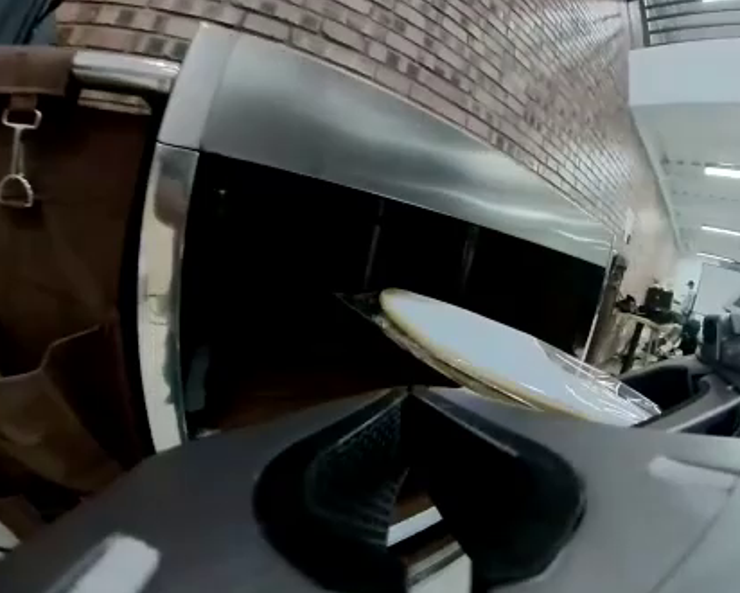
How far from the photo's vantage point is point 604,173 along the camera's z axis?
138.7cm

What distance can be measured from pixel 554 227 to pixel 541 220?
0.134 feet

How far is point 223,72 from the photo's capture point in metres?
0.122

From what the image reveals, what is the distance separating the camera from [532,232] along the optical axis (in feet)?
0.981

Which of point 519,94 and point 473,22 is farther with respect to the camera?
point 519,94

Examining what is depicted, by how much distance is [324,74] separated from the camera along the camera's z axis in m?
0.148

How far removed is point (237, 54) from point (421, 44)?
0.859 metres

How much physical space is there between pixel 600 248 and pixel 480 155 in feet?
1.400

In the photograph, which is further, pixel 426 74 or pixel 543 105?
pixel 543 105

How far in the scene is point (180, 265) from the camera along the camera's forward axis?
14.7 cm

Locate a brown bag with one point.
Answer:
(6, 257)

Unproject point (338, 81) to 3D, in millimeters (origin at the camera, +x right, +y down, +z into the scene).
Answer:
(-26, -147, 154)

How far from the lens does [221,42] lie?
114 millimetres

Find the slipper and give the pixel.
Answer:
[510,354]

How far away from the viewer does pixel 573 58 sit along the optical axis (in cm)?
93.4

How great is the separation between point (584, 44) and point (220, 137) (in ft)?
7.185

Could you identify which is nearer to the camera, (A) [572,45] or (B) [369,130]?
(B) [369,130]

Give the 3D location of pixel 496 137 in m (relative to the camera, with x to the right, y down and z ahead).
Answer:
(0.486, -0.616, 0.873)

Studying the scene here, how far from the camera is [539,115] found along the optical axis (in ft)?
3.103
